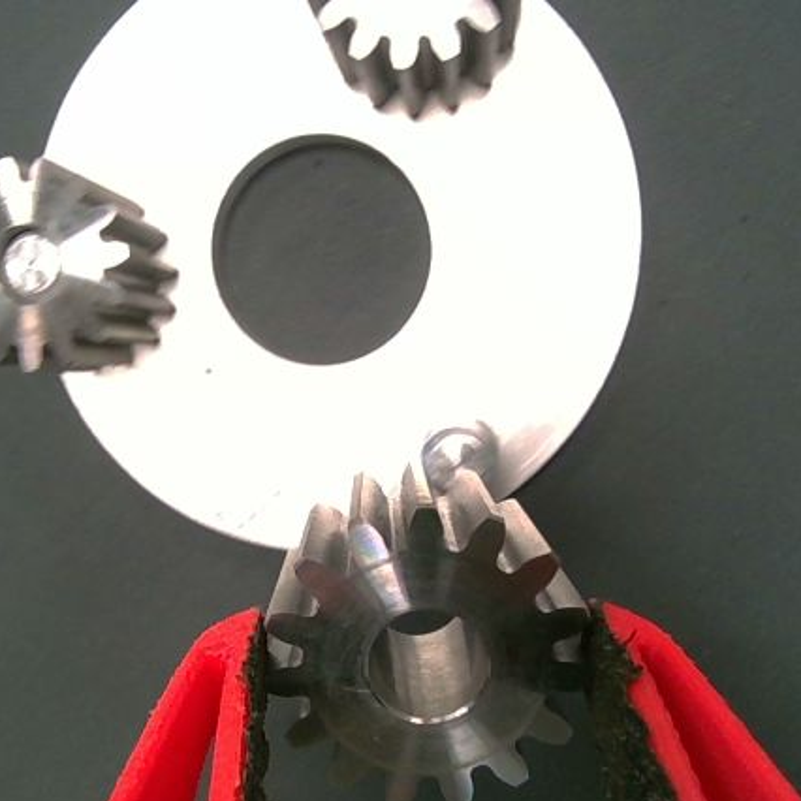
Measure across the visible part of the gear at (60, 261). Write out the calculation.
Physical span: about 3.8 cm
Edges: (12, 361), (97, 187)
Apparent span = sqrt((97 - 12)^2 + (361 - 187)^2) = 194 px
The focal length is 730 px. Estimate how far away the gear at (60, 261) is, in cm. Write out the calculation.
Distance = focal length * physical span / apparent span = 730 * 3.8 / 194 = 14.3 cm
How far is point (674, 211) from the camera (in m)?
0.154
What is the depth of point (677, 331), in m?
0.157
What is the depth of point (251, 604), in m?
0.177
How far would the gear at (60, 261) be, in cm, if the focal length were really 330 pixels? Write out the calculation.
Distance = focal length * physical span / apparent span = 330 * 3.8 / 194 = 6.5 cm
